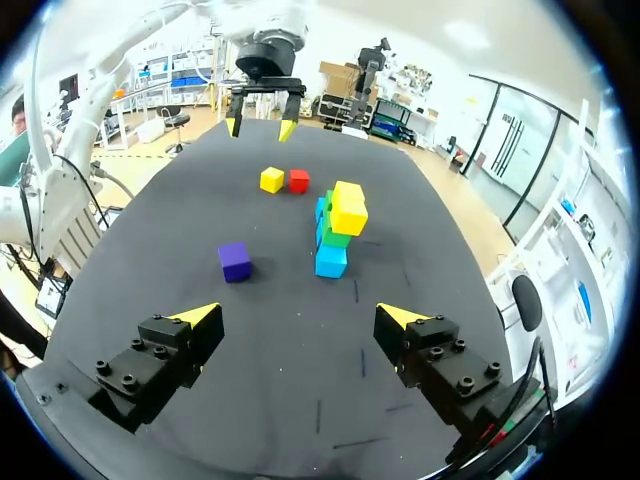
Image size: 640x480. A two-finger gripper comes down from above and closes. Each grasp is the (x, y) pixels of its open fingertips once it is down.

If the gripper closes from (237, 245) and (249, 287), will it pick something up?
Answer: Yes

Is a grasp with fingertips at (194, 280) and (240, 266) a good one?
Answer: No

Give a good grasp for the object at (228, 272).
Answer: [[213, 271], [256, 261]]

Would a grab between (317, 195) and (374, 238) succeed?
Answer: Yes

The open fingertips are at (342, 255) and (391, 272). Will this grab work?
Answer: No

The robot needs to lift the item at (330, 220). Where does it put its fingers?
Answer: [[313, 212], [369, 220]]

